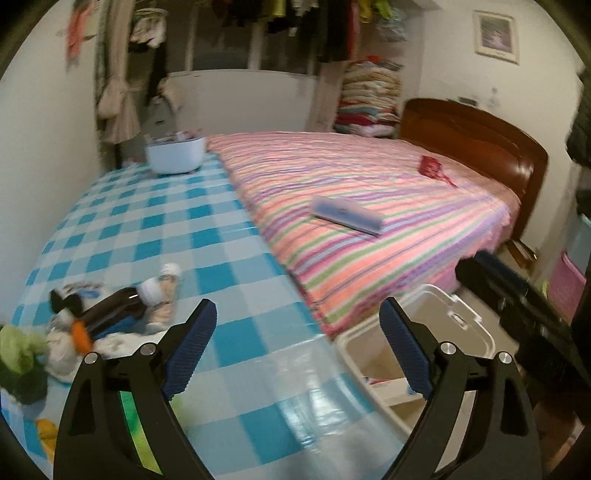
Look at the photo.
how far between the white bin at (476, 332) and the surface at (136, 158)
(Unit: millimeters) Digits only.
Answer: 2364
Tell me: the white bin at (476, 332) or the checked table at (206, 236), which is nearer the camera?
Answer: white bin
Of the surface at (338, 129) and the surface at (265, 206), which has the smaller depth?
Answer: surface at (265, 206)
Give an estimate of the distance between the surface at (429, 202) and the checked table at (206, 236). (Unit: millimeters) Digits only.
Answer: 653
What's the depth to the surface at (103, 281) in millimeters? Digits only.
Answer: 269
